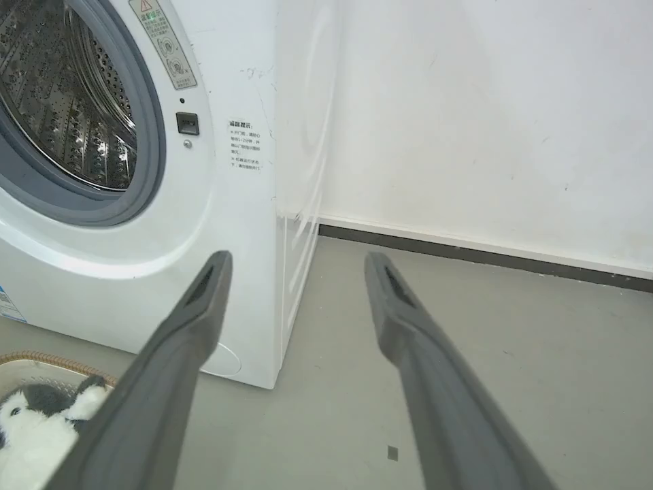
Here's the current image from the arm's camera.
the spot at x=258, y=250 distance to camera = 39cm
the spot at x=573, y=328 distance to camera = 81cm
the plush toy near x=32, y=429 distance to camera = 39cm
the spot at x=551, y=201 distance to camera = 84cm
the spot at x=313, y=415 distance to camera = 59cm
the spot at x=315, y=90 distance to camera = 48cm
